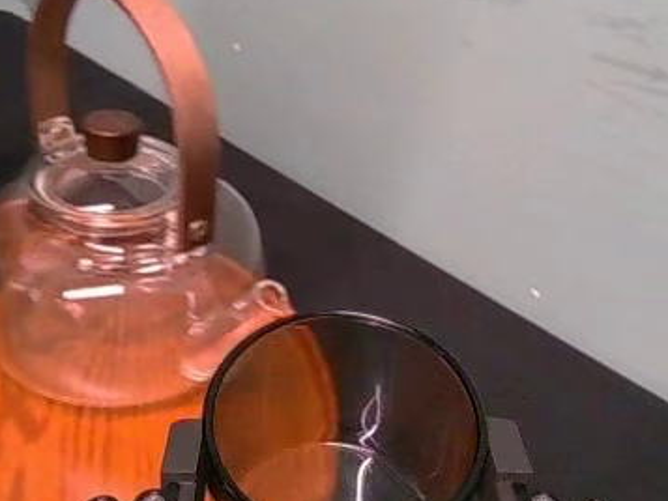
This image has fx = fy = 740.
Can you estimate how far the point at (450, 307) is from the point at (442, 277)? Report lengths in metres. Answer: 0.032 m
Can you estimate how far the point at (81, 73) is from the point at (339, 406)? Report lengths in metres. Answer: 0.602 m
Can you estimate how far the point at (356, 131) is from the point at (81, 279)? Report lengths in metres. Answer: 0.254 m
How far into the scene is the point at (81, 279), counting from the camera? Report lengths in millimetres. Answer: 316 mm
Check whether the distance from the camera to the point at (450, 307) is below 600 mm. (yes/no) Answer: Yes
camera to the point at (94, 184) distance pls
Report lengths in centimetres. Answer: 32.9 cm
